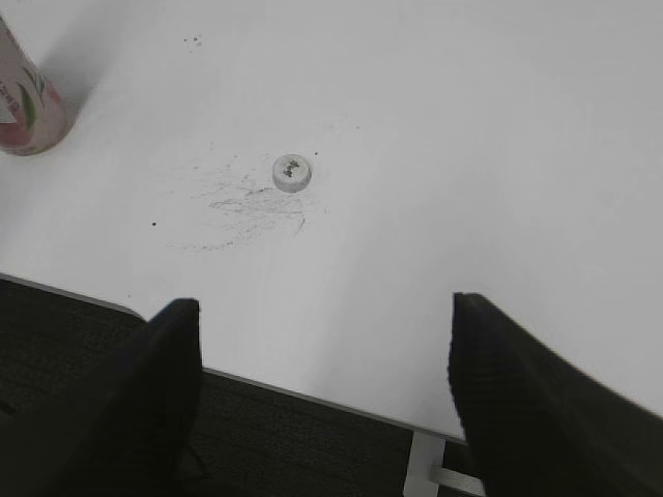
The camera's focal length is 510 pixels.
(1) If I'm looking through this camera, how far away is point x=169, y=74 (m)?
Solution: 0.460
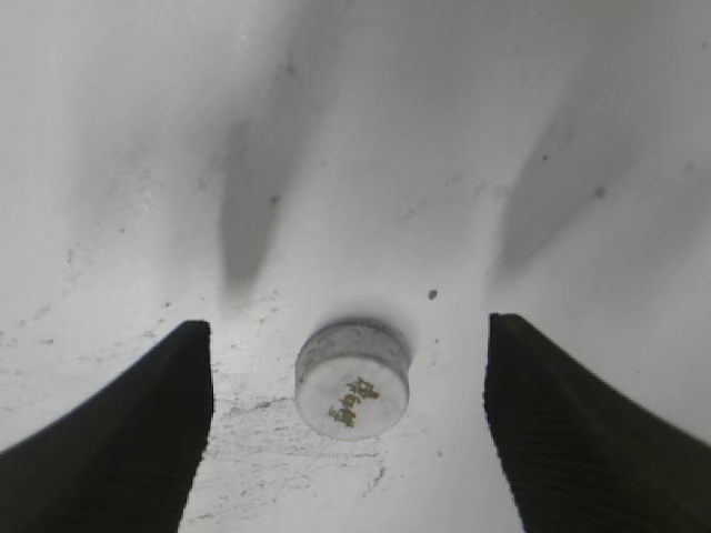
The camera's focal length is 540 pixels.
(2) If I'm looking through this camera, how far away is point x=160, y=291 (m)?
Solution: 0.133
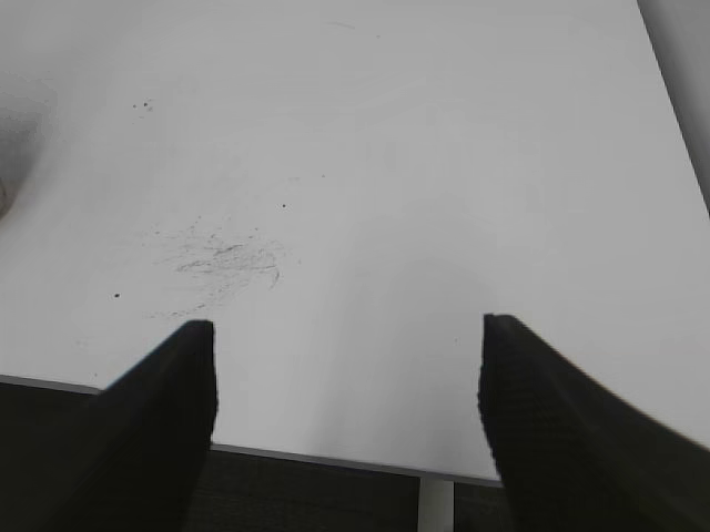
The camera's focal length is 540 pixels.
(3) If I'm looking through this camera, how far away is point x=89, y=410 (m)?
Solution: 0.082
